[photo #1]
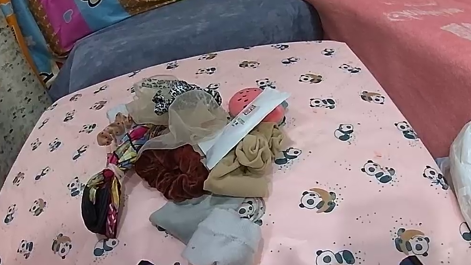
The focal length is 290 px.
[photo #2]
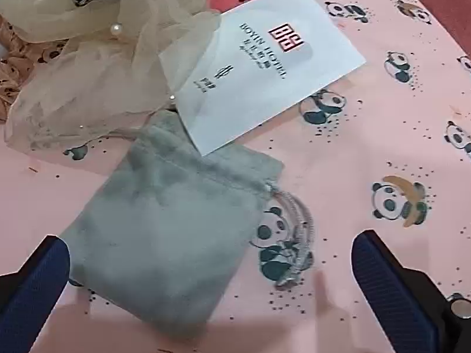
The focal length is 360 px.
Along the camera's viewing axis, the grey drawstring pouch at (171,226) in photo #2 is 6.2 inches out.
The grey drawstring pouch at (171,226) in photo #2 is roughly 2.9 inches across.
